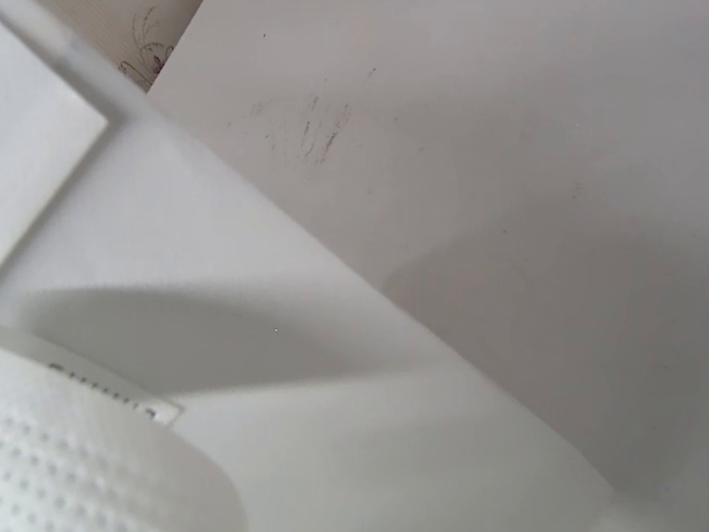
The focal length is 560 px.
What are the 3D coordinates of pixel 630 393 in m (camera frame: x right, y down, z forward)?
(0.110, 0.049, 0.257)

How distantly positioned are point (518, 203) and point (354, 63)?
0.615ft

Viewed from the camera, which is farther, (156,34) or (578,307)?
(156,34)

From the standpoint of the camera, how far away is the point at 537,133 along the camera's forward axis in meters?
0.339

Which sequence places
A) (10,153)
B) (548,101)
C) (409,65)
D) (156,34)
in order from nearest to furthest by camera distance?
(10,153)
(548,101)
(409,65)
(156,34)

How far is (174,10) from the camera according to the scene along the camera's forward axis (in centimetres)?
65.0

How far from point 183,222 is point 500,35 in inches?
12.88

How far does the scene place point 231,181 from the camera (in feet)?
0.378

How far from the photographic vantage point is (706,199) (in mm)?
282

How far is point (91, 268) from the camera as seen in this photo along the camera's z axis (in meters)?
0.107

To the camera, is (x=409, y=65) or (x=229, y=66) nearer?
(x=409, y=65)

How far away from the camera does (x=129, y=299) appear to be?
4.42 inches

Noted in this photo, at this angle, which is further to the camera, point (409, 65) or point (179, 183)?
point (409, 65)

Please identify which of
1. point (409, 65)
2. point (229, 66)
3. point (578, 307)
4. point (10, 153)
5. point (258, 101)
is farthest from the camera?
point (229, 66)

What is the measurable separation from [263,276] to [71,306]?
4.2 cm

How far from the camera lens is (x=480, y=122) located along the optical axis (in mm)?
360

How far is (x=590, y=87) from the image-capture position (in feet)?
1.106

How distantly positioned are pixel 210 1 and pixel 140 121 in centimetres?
58.6

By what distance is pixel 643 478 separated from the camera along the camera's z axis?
24.1 cm

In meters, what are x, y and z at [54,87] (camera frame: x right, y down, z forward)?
(-0.054, -0.030, 0.094)

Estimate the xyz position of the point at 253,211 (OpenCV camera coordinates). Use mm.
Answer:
(-22, -11, 119)

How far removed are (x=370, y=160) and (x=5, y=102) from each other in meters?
0.305
